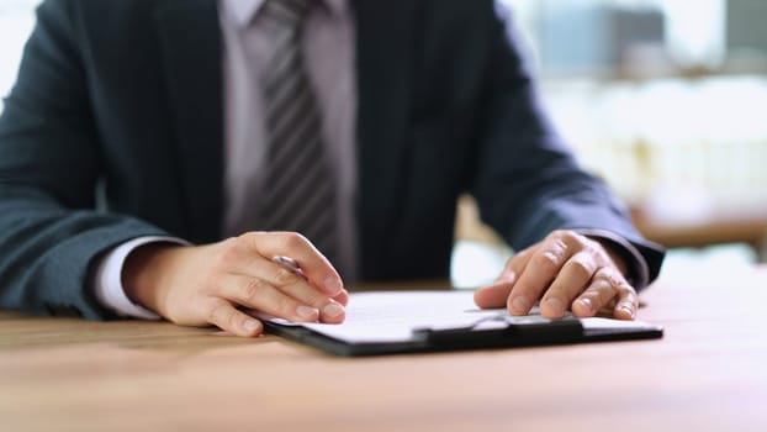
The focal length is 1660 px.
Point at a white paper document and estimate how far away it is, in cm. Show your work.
Pixel: (426, 312)
Endpoints: (259, 316), (644, 324)
Span in the image = √((644 - 259)² + (324 - 316)²) = 385 px
Actual span ≈ 27.2 cm
Depth = focal length × actual span / span in the image = 1660 × 27.2 / 385 = 117.3 cm
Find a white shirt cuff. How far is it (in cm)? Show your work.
Pixel: (114, 278)
Endpoints: (111, 307), (139, 237)
Span in the image = √((139 - 111)² + (307 - 237)²) = 75 px
Actual span ≈ 5.7 cm
Depth = focal length × actual span / span in the image = 1660 × 5.7 / 75 = 126.2 cm
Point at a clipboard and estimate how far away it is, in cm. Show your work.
Pixel: (444, 325)
Endpoints: (255, 314), (662, 328)
Span in the image = √((662 - 255)² + (328 - 314)²) = 407 px
Actual span ≈ 27.0 cm
Depth = focal length × actual span / span in the image = 1660 × 27.0 / 407 = 110.1 cm
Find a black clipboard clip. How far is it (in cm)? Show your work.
Pixel: (503, 332)
Endpoints: (413, 337), (583, 330)
Span in the image = √((583 - 413)² + (337 - 330)²) = 170 px
Actual span ≈ 11.1 cm
Depth = focal length × actual span / span in the image = 1660 × 11.1 / 170 = 108.4 cm
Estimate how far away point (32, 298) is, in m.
1.292
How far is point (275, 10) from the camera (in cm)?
161.5
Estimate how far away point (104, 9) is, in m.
1.533
